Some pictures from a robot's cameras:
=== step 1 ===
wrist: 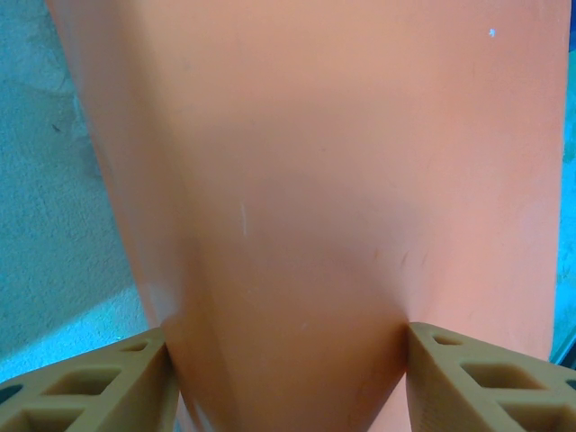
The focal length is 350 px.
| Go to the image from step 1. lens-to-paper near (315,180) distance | 6.6 centimetres |
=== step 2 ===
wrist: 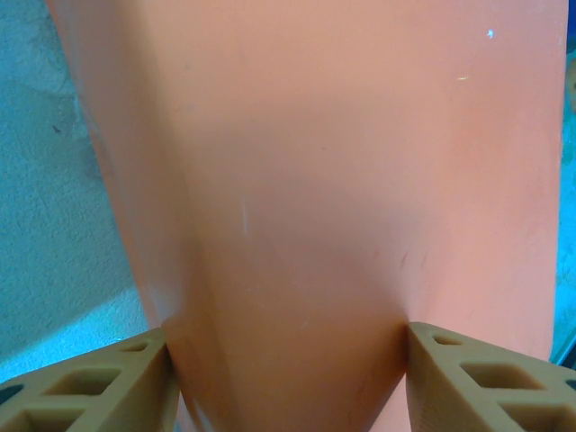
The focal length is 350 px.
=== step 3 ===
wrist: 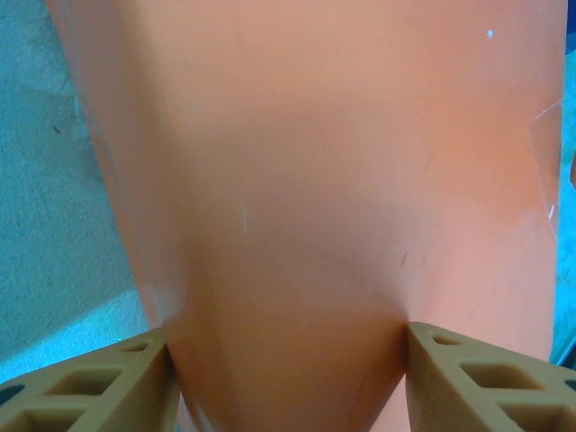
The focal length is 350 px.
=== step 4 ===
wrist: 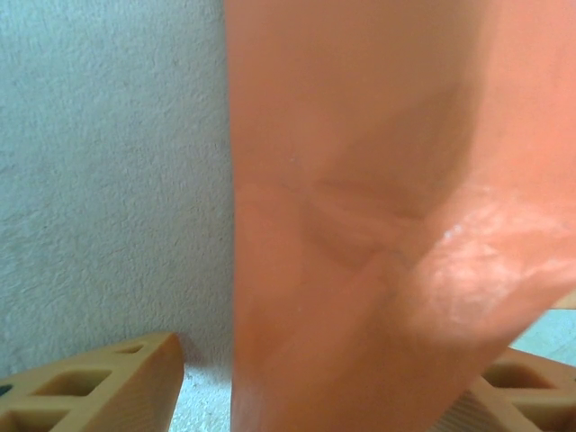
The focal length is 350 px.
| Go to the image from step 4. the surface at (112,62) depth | 7.8 centimetres |
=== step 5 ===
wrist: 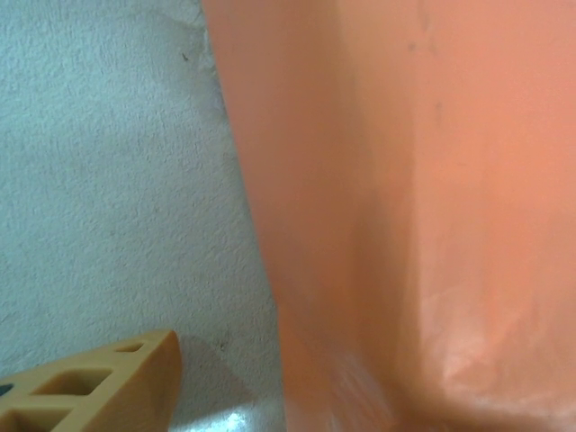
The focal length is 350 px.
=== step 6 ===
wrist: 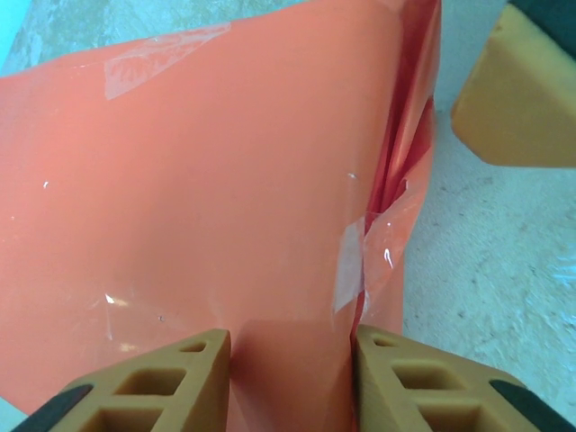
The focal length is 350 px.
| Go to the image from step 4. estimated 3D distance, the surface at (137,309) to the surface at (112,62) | 5.9 centimetres |
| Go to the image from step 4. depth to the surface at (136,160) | 8.3 centimetres |
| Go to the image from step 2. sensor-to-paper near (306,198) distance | 6.4 centimetres |
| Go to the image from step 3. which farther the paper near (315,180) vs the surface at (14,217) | the surface at (14,217) |
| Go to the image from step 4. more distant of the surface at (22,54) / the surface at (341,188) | the surface at (341,188) |
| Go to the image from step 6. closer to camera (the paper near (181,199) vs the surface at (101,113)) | the paper near (181,199) |
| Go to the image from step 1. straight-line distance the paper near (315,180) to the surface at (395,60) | 3.2 centimetres |
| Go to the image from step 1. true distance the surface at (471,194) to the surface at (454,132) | 2.0 centimetres |
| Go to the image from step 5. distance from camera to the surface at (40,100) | 8.8 centimetres |
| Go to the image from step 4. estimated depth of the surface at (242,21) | 8.9 centimetres |
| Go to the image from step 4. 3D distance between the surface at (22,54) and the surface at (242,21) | 4.9 centimetres |
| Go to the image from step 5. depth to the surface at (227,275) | 10.1 centimetres |
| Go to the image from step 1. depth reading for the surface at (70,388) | 7.0 centimetres |
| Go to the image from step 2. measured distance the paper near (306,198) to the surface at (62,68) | 7.8 centimetres |
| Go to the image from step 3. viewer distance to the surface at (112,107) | 6.0 centimetres |
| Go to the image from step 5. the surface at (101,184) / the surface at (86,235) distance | 1.4 centimetres |
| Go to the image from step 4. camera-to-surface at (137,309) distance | 8.8 centimetres |
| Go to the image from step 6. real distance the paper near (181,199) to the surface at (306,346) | 5.8 centimetres |
